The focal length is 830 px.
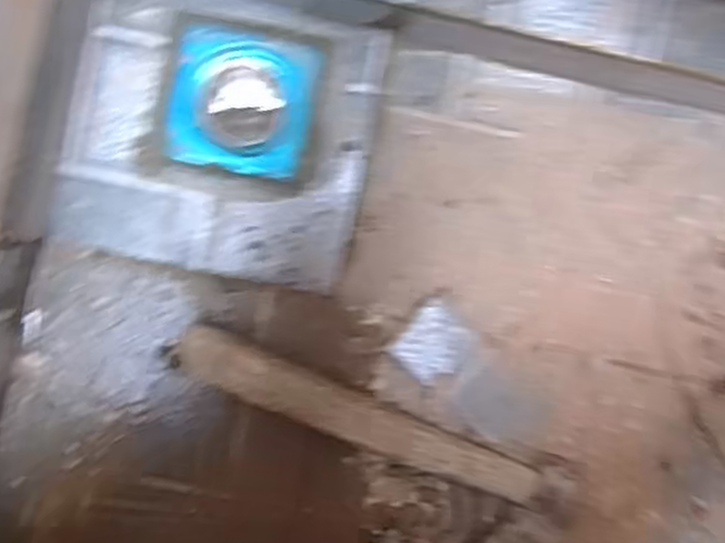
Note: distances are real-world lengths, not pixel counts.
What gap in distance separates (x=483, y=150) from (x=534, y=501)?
0.258 meters

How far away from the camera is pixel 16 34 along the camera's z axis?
44.6cm

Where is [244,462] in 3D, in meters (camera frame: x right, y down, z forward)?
(-0.088, 0.141, 0.614)

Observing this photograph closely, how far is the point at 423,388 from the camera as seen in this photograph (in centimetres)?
60.9

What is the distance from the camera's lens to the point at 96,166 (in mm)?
596

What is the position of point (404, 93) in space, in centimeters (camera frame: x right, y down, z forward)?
(3.1, -13.0, 60.7)

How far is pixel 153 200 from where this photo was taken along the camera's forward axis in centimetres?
60.2

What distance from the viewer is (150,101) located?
59.9cm

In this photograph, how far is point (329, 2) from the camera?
1.942 ft

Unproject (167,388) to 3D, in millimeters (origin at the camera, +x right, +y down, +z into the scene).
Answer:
(-141, 85, 602)

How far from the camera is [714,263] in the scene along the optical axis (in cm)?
62.9

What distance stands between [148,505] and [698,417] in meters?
0.422

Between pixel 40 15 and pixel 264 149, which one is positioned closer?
pixel 40 15

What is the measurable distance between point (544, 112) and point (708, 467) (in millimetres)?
300

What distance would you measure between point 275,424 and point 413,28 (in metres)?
0.306

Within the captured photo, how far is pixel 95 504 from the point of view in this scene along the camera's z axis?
0.610 metres

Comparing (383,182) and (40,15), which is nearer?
(40,15)

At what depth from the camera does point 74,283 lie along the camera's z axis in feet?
1.951

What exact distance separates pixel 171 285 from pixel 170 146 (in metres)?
0.101

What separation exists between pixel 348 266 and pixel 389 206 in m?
0.054

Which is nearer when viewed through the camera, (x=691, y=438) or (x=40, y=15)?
(x=40, y=15)
